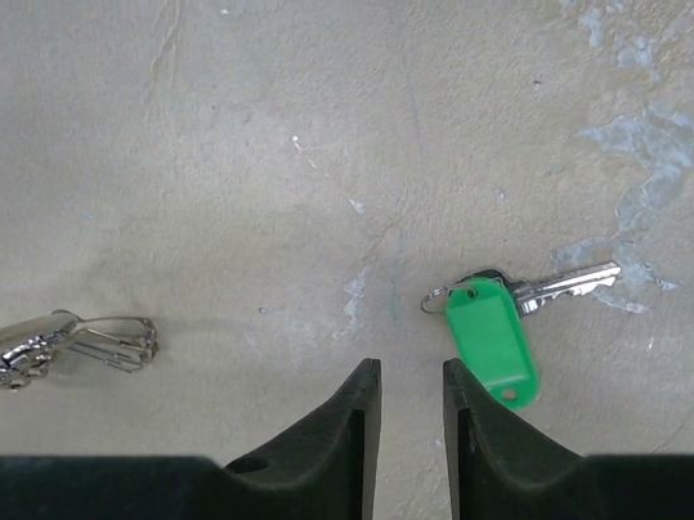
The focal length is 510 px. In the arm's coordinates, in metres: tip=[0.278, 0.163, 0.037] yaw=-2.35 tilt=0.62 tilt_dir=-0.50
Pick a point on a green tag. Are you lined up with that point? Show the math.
Green tag: pixel (482, 315)
Spot straight below the gripper: (427, 339)
Error right in the image ≈ 0.019 m
Error up in the image ≈ 0.010 m
Image right, in the arm's axes = (cos(yaw), sin(yaw)) = (cos(-2.35), sin(-2.35)) = (-0.703, -0.711)
Image up, in the arm's axes = (-sin(yaw), cos(yaw)) = (0.711, -0.703)
Move = error right × image right + error up × image up = 0.019 × (-0.703, -0.711) + 0.010 × (0.711, -0.703) = (-0.006, -0.021) m
Goal = tip + move = (0.278, 0.163) + (-0.006, -0.021) = (0.272, 0.142) m
Length of the move = √((-0.006)² + (-0.021)²) = 0.022 m
Lined up (within 0.02 m)? 0.022 ≥ 0.02, so no
